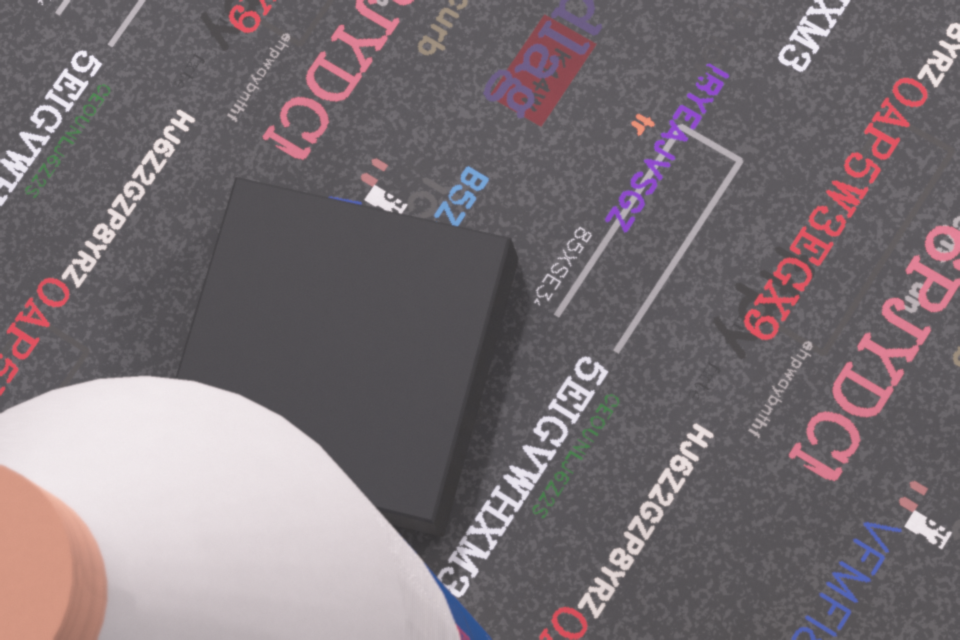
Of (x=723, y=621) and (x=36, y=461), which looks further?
(x=723, y=621)

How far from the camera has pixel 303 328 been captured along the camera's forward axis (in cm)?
59.4

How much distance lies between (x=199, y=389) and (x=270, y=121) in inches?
10.68

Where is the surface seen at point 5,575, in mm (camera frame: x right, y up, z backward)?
(-57, -31, -286)

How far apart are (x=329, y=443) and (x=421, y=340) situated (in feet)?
0.113

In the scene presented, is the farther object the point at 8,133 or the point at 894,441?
the point at 8,133

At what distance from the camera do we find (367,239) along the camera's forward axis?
1.963ft

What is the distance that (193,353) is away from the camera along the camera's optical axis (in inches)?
23.46

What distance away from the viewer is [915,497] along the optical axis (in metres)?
0.586

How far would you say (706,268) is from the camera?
60.7 centimetres

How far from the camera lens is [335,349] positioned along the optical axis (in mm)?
592

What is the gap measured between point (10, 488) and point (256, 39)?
1.191 feet

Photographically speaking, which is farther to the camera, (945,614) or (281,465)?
(945,614)

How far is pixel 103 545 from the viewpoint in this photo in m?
0.304

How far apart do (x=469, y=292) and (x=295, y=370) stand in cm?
4.8

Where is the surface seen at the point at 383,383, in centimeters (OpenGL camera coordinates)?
(-2.4, -1.6, -58.8)

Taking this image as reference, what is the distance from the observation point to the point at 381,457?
22.96 inches
